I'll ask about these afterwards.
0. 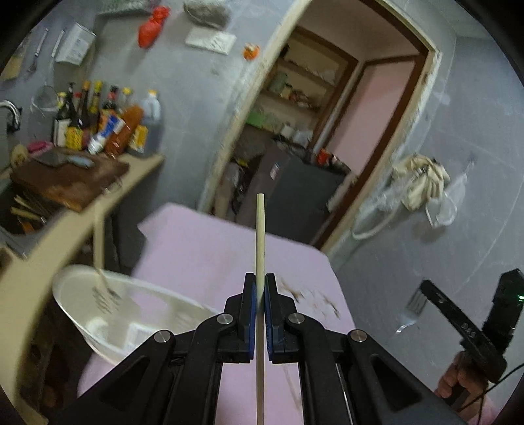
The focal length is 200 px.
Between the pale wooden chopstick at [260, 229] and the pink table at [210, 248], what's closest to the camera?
pale wooden chopstick
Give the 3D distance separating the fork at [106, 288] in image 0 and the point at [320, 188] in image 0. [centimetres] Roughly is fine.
129
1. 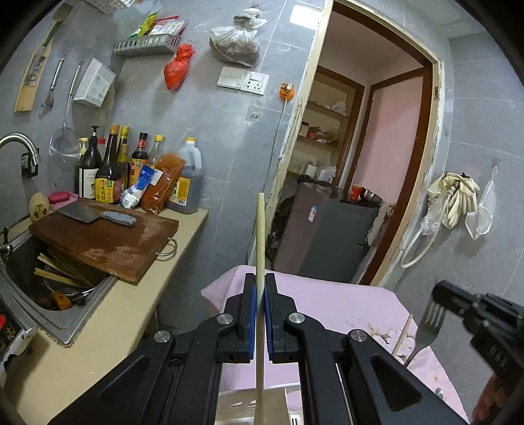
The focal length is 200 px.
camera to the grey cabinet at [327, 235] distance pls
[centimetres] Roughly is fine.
121
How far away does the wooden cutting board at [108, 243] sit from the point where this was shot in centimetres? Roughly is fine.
33
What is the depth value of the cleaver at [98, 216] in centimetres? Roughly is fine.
40
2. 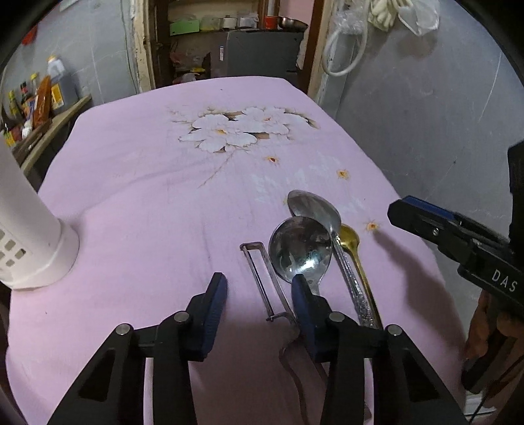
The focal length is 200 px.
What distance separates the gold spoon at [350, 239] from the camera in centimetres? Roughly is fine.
14
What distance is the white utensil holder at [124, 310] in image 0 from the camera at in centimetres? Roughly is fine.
20
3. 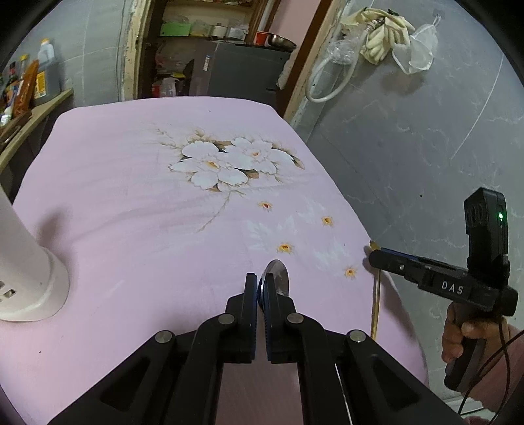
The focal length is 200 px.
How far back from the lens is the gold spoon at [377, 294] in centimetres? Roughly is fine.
18
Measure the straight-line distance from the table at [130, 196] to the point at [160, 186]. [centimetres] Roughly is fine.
3
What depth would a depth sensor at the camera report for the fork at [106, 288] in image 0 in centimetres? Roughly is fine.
16
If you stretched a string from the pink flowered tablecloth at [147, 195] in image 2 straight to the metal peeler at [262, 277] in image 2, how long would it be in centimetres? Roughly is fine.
12
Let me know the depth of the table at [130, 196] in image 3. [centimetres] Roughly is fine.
17
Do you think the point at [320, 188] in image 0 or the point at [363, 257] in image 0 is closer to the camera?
point at [363, 257] in image 0
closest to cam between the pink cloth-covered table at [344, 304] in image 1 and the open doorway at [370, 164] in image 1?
pink cloth-covered table
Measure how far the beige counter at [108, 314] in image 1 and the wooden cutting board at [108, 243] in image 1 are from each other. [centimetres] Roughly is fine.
17
